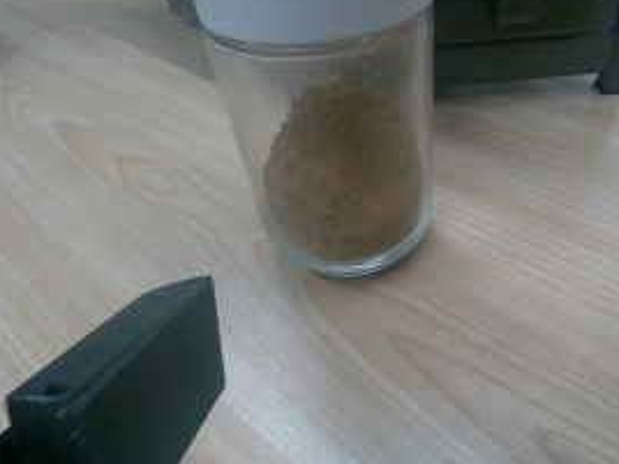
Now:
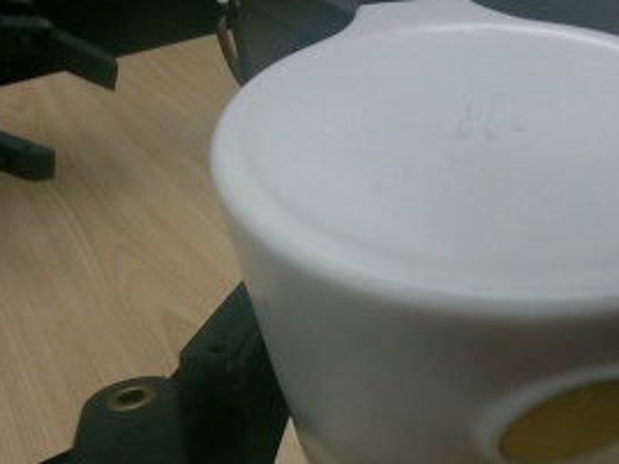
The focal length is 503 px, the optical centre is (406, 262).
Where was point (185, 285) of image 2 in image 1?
[82, 103]
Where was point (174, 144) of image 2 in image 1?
[67, 16]
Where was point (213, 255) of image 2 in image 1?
[112, 81]
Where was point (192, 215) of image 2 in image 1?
[88, 59]
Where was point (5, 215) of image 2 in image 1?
out of view
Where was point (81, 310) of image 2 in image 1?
out of view
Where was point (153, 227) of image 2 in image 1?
[46, 71]
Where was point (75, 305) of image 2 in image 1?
out of view
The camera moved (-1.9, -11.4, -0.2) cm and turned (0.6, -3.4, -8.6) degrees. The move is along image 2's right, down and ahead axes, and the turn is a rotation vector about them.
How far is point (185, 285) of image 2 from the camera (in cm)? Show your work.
Match in image 1: (82, 103)
Lens distortion: small
Corrected for the turn = (82, 103) rotated by (-0.6, 3.4, 8.6) degrees = (149, 71)
Parallax in y = 71 - 285 = -214 px
Pixels from centre = 71 - 262 = -191 px
Depth = (focal length * move down - pixels from centre * move ahead) / parallax = (503 * (-11.4) - (-191) * (-0.2)) / (-214) = (-5734.2 - 38.2) / (-214) = -5772.4 / (-214) = 27.0 cm
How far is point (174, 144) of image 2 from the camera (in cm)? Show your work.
Match in image 1: (67, 16)
Lens distortion: small
Corrected for the turn = (67, 16) rotated by (-0.6, 3.4, 8.6) degrees = (148, -13)
Parallax in y = -13 - 144 = -157 px
Pixels from centre = -13 - 262 = -275 px
Depth = (focal length * move down - pixels from centre * move ahead) / parallax = (503 * (-11.4) - (-275) * (-0.2)) / (-157) = (-5734.2 - 55) / (-157) = -5789.2 / (-157) = 36.9 cm
